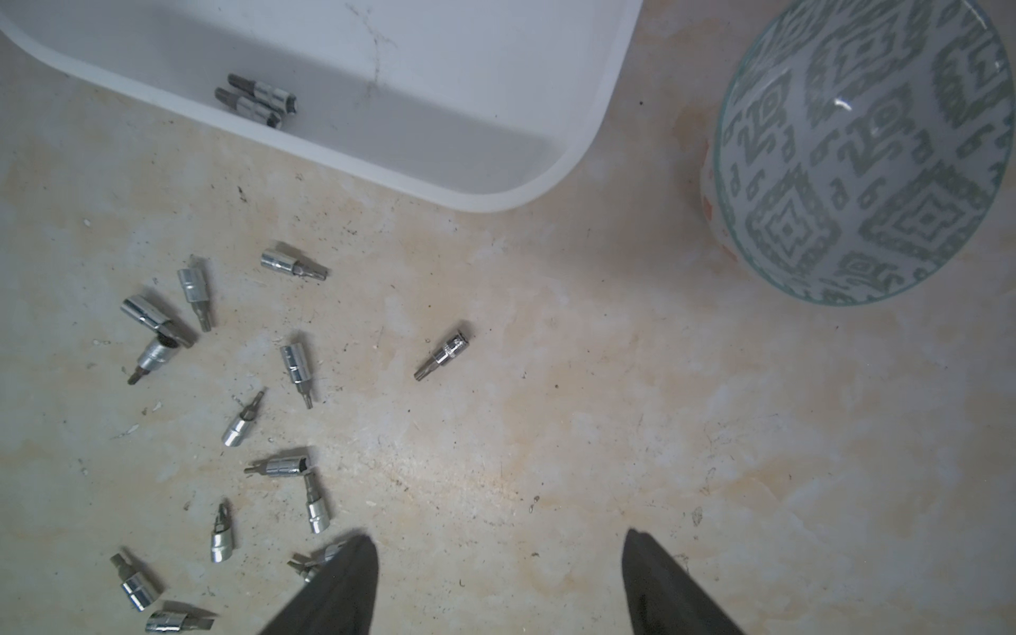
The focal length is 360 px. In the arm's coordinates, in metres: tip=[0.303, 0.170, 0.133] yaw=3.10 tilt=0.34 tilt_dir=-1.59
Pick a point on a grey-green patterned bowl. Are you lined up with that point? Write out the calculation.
Grey-green patterned bowl: at (859, 153)
Spot straight below the gripper: (504, 398)
Error right in the picture ≈ 0.176 m
Error up in the picture ≈ 0.126 m
Picture right, in the arm's axes = (cos(yaw), sin(yaw)) = (cos(3.10), sin(3.10)) = (-0.999, 0.042)
Picture up, in the arm's axes = (-sin(yaw), cos(yaw)) = (-0.042, -0.999)
Move = error right · picture right + error up · picture up = 0.176 · (-0.999, 0.042) + 0.126 · (-0.042, -0.999) = (-0.181, -0.118) m
Target = tip + move = (0.303, 0.170) + (-0.181, -0.118) = (0.122, 0.052) m
Length of the move = √((-0.181)² + (-0.118)²) = 0.216 m
Lined up (within 0.02 m)? 0.216 ≥ 0.02, so no
